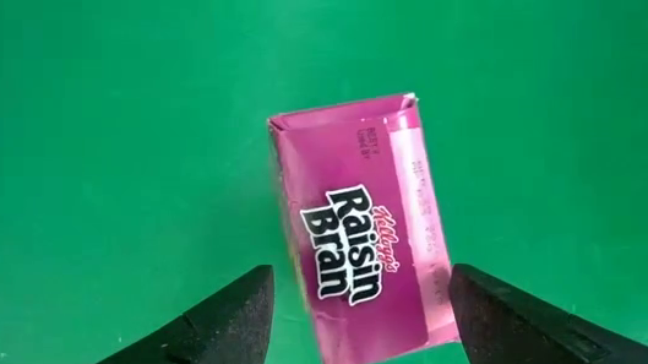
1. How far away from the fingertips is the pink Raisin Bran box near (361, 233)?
Close to 1.7 centimeters.
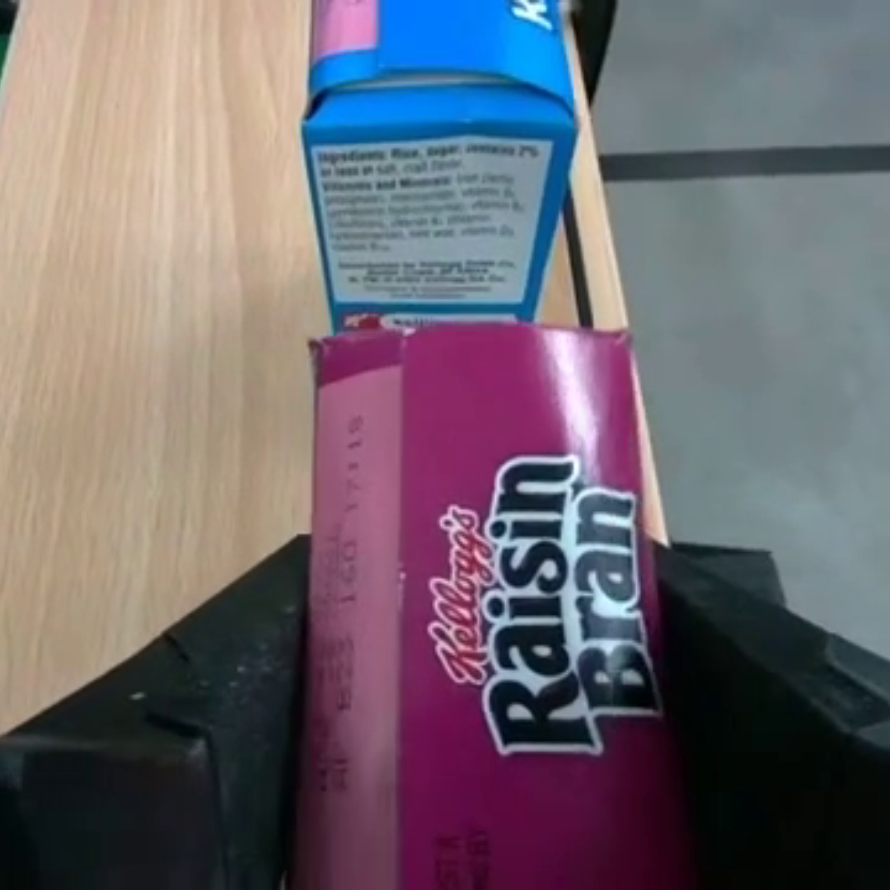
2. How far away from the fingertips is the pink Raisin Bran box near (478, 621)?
Close to 3.1 centimeters.
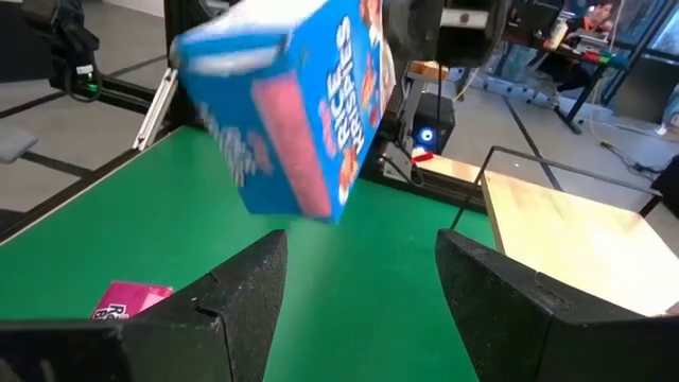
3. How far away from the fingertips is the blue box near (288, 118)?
Close to 4.7 centimeters.
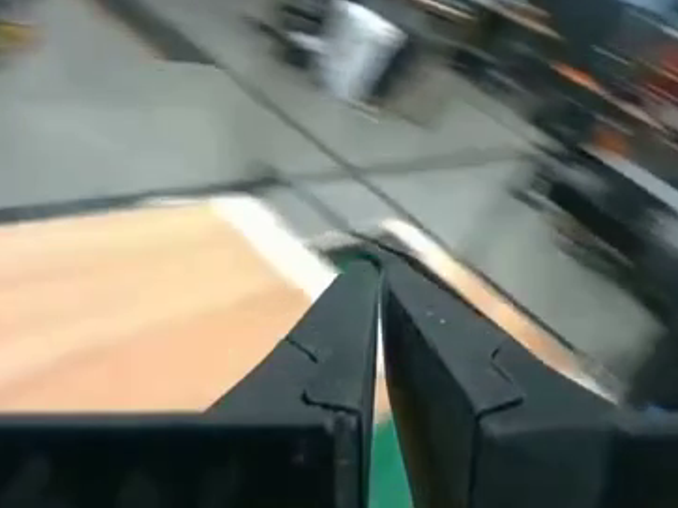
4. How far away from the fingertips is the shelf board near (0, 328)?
Close to 22.5 centimeters.
